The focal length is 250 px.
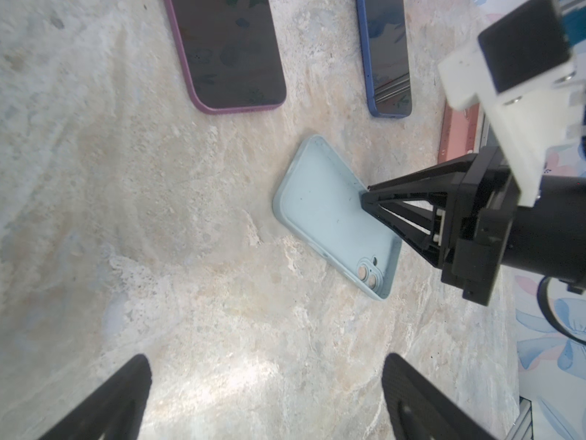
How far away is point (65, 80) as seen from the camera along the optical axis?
0.350 ft

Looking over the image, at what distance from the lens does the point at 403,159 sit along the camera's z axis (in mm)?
293

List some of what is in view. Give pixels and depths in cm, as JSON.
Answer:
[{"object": "case", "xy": [332, 213], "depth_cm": 21.8}]

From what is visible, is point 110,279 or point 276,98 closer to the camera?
point 110,279

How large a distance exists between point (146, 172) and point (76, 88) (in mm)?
46

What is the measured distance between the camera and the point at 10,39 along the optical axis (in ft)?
0.314

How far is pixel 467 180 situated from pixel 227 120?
158 millimetres

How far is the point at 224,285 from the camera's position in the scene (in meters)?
0.153

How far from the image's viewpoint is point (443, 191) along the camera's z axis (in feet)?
0.581

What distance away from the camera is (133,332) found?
12.0 cm

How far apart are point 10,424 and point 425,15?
493mm

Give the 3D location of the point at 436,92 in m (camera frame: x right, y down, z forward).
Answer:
(0.186, -0.155, 0.350)

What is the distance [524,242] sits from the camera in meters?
0.160

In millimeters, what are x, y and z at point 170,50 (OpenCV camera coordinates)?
(-72, -92, 138)

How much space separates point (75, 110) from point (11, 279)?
7.7cm

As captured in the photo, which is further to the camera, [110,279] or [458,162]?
[458,162]

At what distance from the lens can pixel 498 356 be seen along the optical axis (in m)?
0.470

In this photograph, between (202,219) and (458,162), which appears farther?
(458,162)
